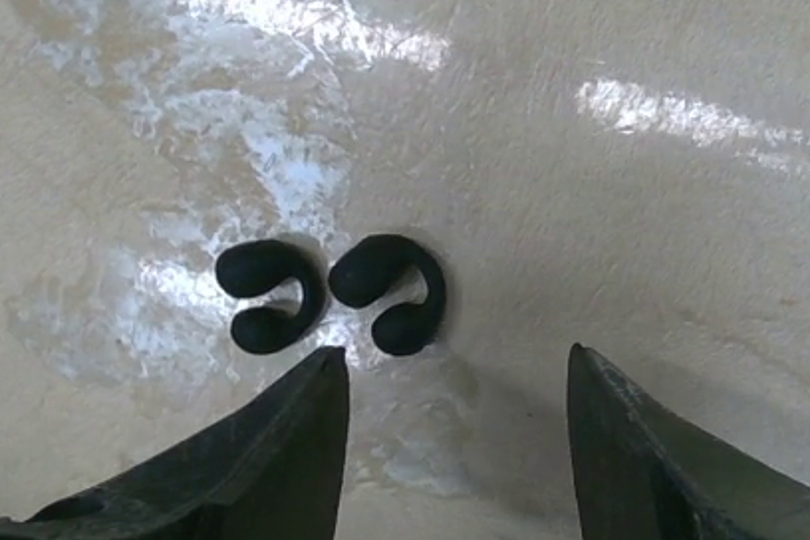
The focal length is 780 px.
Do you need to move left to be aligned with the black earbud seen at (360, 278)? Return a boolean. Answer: True
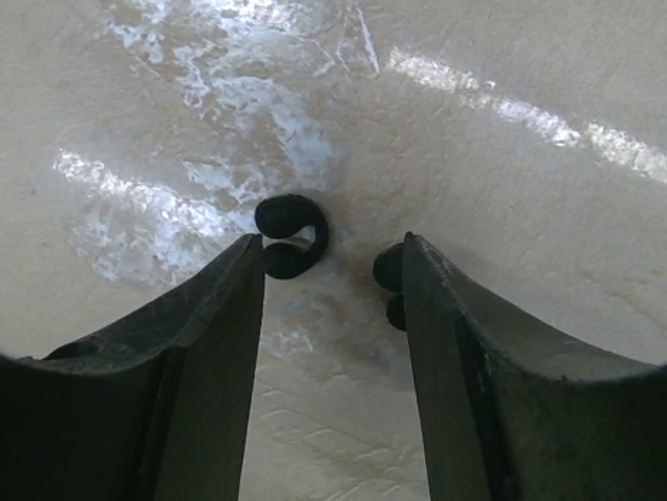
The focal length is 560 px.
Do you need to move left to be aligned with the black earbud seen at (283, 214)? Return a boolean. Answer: True
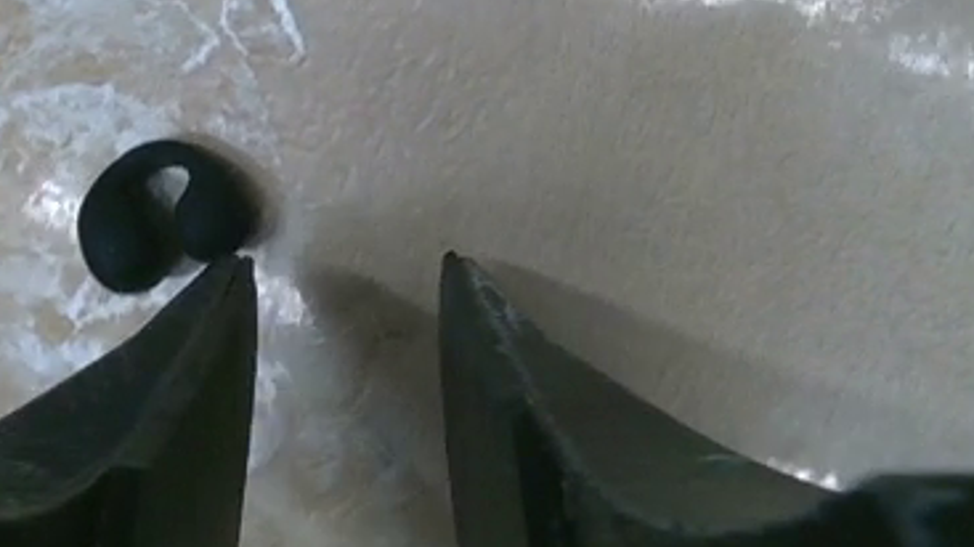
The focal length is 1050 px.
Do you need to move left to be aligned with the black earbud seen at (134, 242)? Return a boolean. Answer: True
